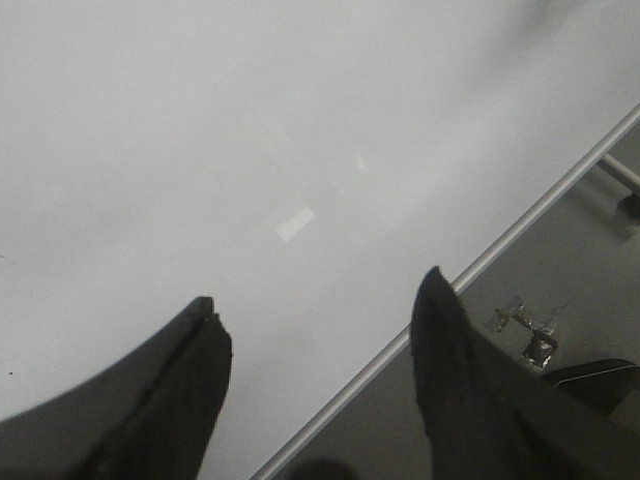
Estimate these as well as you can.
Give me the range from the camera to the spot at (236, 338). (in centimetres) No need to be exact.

roughly 35 centimetres

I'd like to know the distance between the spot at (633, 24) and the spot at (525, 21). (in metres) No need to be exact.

roughly 0.14 metres

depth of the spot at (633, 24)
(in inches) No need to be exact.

roughly 17 inches

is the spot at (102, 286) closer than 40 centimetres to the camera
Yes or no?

yes

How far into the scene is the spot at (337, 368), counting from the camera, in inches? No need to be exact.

roughly 16 inches

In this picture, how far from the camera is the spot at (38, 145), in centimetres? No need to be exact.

roughly 24 centimetres

